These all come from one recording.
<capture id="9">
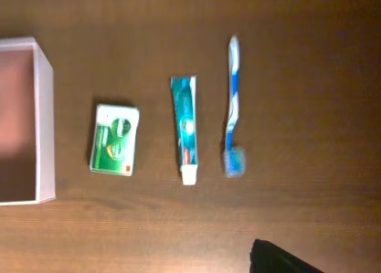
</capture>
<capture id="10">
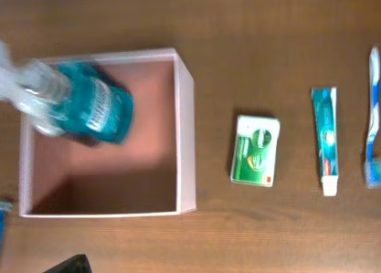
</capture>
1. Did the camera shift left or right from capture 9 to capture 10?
left
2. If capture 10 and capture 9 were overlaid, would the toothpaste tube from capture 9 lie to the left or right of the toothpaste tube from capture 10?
left
